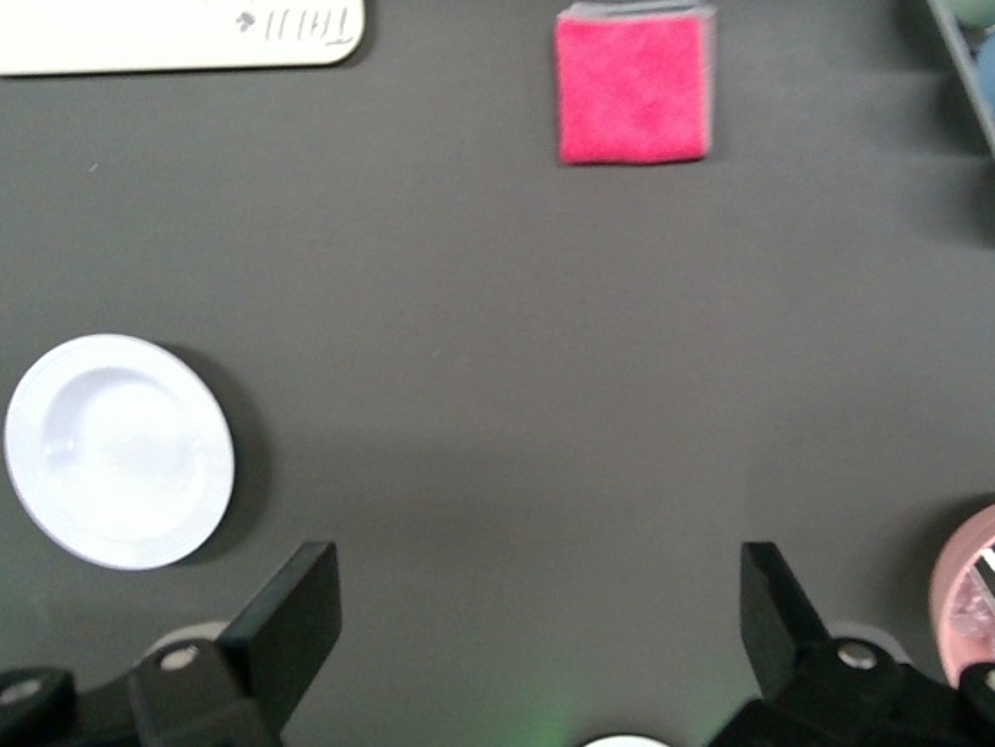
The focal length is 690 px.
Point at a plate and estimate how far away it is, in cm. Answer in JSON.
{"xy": [115, 432], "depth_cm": 64.3}
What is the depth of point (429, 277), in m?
0.600
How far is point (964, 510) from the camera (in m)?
0.581
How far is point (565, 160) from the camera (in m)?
0.563
